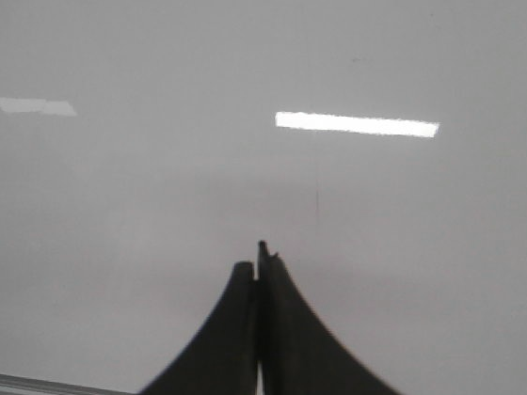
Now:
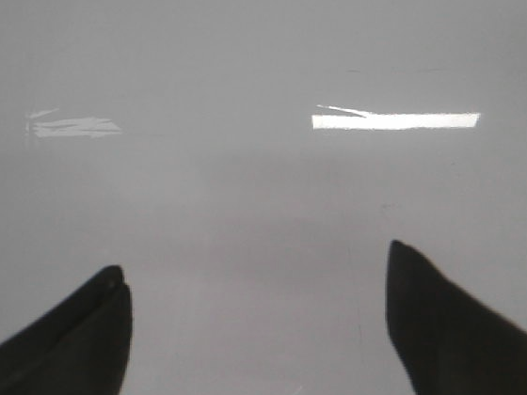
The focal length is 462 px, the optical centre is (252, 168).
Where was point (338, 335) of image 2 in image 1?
[293, 203]
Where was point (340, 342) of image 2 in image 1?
[295, 212]
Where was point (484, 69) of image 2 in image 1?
out of view
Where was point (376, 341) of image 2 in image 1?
[335, 210]
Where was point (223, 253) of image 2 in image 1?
[171, 110]
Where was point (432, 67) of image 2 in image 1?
out of view
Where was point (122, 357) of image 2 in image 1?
on the gripper
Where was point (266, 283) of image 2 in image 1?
[218, 145]
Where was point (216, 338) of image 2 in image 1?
[157, 207]
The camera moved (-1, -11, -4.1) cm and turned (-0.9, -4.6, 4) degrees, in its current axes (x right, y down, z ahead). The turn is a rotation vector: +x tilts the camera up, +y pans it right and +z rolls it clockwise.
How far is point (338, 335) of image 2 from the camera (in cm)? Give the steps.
Same point in image 1: (293, 203)
Lens distortion: small
Without the rotation = (293, 203) rotated by (0.9, 4.6, -4) degrees = (333, 192)
Parallax in y = 192 - 335 = -143 px
Pixels from centre = 192 - 168 = 24 px
Depth = (focal length × move down - pixels from centre × move ahead) / parallax = (462 × (-11) - 24 × (-4.1)) / (-143) = (-5082 - (-98.4)) / (-143) = -4983.6 / (-143) = 34.9 cm
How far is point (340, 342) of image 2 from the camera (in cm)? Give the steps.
Same point in image 1: (295, 212)
Lens distortion: small
Without the rotation = (295, 212) rotated by (0.9, 4.6, -4) degrees = (335, 201)
Parallax in y = 201 - 342 = -141 px
Pixels from centre = 201 - 168 = 33 px
Depth = (focal length × move down - pixels from centre × move ahead) / parallax = (462 × (-11) - 33 × (-4.1)) / (-141) = (-5082 - (-135.3)) / (-141) = -4946.7 / (-141) = 35.1 cm
